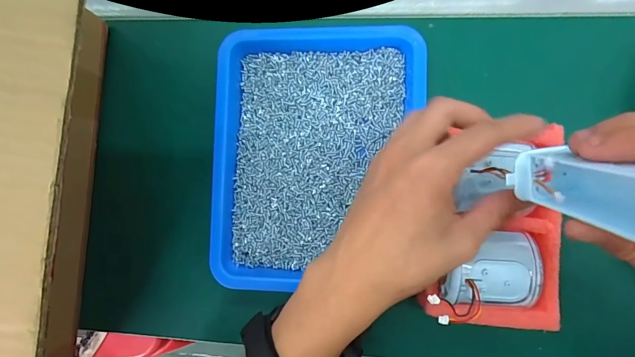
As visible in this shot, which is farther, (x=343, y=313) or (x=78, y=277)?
(x=78, y=277)

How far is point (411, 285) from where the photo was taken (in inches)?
7.33

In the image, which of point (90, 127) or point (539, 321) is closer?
point (539, 321)

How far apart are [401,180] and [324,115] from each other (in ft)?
0.469

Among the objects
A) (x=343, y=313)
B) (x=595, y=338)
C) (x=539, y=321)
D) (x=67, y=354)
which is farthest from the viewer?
(x=67, y=354)

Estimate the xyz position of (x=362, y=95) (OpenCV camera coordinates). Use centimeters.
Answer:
(3.9, -7.1, 30.8)

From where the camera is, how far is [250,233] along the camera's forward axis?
1.007 ft

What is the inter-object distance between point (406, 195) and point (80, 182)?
0.288m

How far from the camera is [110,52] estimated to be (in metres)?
0.347

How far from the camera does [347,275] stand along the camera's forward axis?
0.193 meters

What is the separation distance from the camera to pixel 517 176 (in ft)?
0.620

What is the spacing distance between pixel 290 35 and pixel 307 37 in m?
0.015

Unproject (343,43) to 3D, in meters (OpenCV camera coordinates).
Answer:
(0.022, -0.116, 0.307)

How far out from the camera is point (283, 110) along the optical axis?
0.315 m

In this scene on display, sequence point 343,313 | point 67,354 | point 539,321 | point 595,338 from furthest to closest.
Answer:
point 67,354 → point 595,338 → point 539,321 → point 343,313

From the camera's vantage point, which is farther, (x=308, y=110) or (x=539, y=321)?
(x=308, y=110)

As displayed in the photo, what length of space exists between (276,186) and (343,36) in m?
0.141

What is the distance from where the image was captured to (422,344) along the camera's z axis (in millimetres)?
305

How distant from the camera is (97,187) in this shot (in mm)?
337

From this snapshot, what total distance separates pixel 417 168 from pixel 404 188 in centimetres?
1.2

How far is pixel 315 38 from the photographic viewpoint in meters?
0.308

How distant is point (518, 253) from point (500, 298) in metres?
0.033

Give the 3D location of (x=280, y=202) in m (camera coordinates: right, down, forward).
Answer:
(-0.031, 0.020, 0.307)
